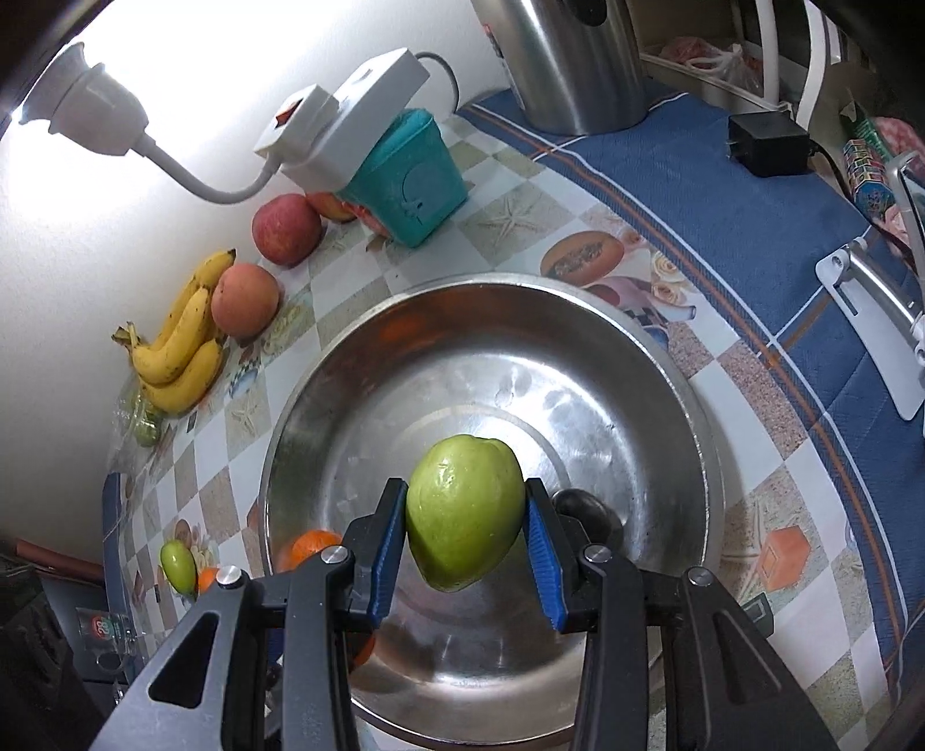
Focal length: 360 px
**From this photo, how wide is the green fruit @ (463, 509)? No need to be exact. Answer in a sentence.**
The true width of the green fruit @ (463, 509) is 4 cm.

